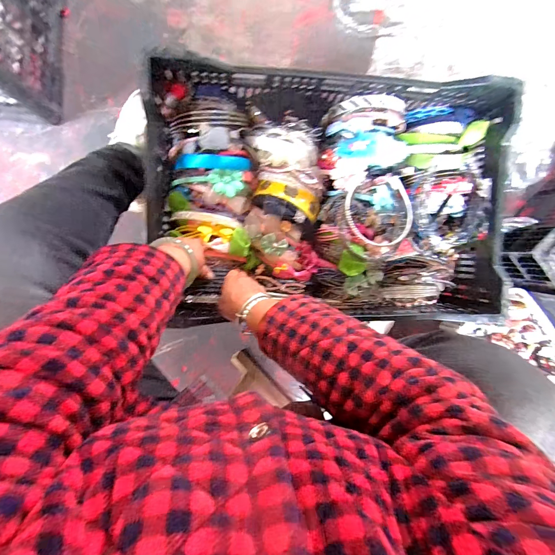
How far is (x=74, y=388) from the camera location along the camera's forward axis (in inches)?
8.16

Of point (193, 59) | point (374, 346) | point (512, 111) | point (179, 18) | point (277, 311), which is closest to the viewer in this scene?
point (374, 346)

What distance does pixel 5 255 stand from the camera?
0.909 ft

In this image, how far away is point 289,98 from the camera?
0.499m

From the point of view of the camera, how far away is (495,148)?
534 mm

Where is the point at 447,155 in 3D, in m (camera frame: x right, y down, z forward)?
(0.301, -0.216, 0.532)

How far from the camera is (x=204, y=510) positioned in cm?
13.9

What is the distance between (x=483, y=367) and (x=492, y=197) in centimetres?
37.7

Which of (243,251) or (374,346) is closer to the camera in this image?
(374,346)

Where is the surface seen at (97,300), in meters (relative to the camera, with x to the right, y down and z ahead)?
(-0.155, 0.020, 0.259)

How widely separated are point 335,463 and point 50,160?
2.461 ft

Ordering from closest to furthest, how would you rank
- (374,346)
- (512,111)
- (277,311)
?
(374,346) < (277,311) < (512,111)

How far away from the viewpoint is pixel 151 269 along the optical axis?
12.76 inches

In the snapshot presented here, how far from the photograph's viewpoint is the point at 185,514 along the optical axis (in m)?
0.134

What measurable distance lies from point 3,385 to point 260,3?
79.2 centimetres

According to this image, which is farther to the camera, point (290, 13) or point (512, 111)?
point (290, 13)

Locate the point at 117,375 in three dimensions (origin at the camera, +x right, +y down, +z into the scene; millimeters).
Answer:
(-131, 80, 245)

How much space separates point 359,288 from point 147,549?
0.482m

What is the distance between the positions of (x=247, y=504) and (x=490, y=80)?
0.657 m

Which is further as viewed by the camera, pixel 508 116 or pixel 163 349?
pixel 163 349

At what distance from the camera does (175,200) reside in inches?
20.06

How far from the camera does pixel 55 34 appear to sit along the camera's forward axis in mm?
604

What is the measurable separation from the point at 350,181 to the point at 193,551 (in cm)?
52.7
